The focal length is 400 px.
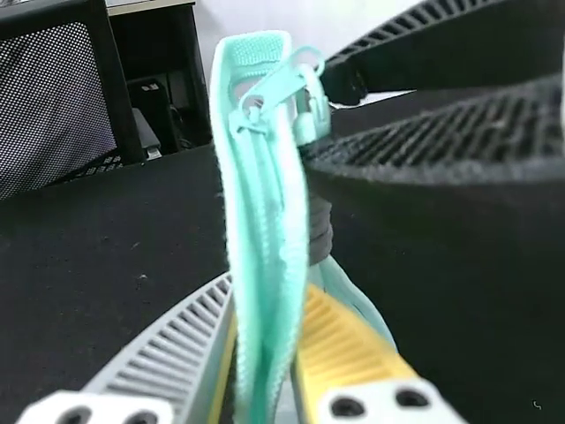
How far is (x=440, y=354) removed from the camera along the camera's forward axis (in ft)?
0.855

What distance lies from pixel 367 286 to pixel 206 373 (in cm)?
22.6

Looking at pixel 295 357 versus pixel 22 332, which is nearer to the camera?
pixel 295 357

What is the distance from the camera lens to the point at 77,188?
0.396 meters

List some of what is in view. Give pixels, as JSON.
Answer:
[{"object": "mesh chair", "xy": [52, 106]}]

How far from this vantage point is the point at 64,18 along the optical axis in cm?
54.0

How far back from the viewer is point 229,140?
94mm

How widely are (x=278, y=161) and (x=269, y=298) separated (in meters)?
0.031

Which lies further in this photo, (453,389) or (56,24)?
(56,24)

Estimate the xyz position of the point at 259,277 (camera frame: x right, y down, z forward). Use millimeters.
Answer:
(-3, 16, 90)

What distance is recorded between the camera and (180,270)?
0.312 metres

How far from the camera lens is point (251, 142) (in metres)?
0.094

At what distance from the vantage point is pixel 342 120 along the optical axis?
471 millimetres

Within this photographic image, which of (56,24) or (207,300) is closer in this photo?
(207,300)

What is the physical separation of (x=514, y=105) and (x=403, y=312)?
0.242 meters

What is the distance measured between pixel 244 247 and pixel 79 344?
0.234 m

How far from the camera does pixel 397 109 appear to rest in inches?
18.87

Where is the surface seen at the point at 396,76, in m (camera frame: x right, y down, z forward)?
(0.033, -0.034, 0.106)
